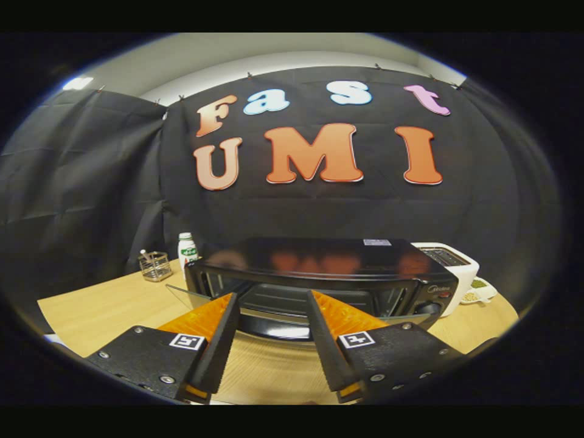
The white bottle at <187, 249> lies at roughly 555 mm from the camera.
From the camera's viewpoint, the farther of the spot at pixel <278, 88> and the light wooden tabletop at <121, 310> is the spot at pixel <278, 88>.
Of the spot at pixel <182, 307> and the spot at pixel <189, 114>, the lower depth value goes to the spot at pixel <182, 307>.
The estimated depth of the spot at pixel <159, 233> from the camera is 1058 mm.
Along the camera's viewing axis, the spot at pixel <281, 143> is 801 mm out.
As the crow flies, the light wooden tabletop at <121, 310> to the spot at pixel <349, 156> is 957 mm.
Measured from the camera, the spot at pixel <349, 156> is 729 mm away.
The spot at pixel <238, 197> is at a depth of 918 mm.
